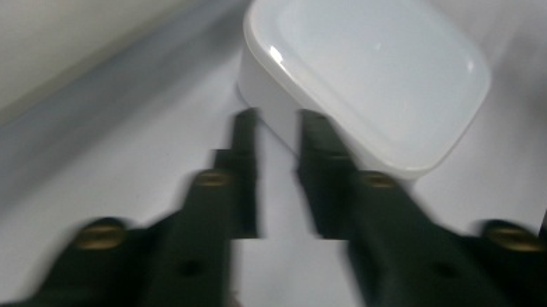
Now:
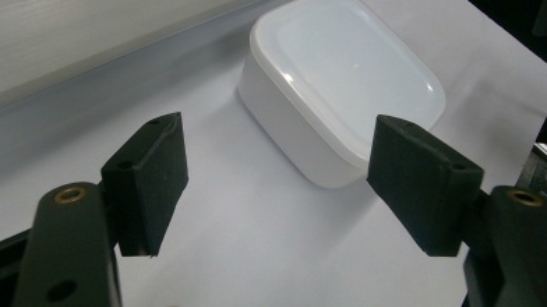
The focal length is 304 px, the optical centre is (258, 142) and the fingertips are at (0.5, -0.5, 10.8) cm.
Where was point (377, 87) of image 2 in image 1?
[406, 70]
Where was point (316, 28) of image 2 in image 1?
[323, 5]
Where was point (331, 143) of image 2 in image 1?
[353, 149]
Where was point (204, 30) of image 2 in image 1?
[191, 17]
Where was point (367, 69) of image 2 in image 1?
[392, 48]
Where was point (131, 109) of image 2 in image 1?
[128, 120]
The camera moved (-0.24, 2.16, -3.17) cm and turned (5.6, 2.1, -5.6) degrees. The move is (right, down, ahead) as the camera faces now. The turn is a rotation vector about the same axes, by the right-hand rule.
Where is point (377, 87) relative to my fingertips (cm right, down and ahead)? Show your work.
Match in image 1: (406, 70)
Lens distortion: small
Without the rotation = (406, 70) rotated by (-5.6, -2.1, 5.6) degrees = (395, 115)
Parallax in y = 115 - 87 = 28 px
Pixels from centre = 115 - 142 = -27 px
Depth = (focal length * move down - pixels from centre * move ahead) / parallax = (304 * 2.16 - (-27) * (-3.17)) / 28 = (656.64 - 85.59) / 28 = 571.05 / 28 = 20.4 cm
Right of the camera = (x - centre x) * depth / focal length = (377 - 258) * 20.4 / 304 = 8.0 cm
Down from the camera = (y - centre y) * depth / focal length = (87 - 142) * 20.4 / 304 = -3.7 cm
Offset = (right, down, depth) - fingertips = (8.0, -3.7, 20.4) - (0.5, -0.5, 10.8) = (7.5, -3.2, 9.6) cm
Between the fingers? no
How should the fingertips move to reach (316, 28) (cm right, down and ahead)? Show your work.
Match in image 1: (323, 5)
Lens distortion: small
Without the rotation = (323, 5) rotated by (-5.6, -2.1, 5.6) degrees = (320, 46)
Parallax in y = 46 - 28 = 18 px
Pixels from centre = 46 - 142 = -96 px
Depth = (focal length * move down - pixels from centre * move ahead) / parallax = (304 * 2.16 - (-96) * (-3.17)) / 18 = (656.64 - 304.32) / 18 = 352.32 / 18 = 19.6 cm
Right of the camera = (x - centre x) * depth / focal length = (316 - 258) * 19.6 / 304 = 3.7 cm
Down from the camera = (y - centre y) * depth / focal length = (28 - 142) * 19.6 / 304 = -7.4 cm
Offset = (right, down, depth) - fingertips = (3.7, -7.4, 19.6) - (0.5, -0.5, 10.8) = (3.2, -6.9, 8.8) cm
Between the fingers? no
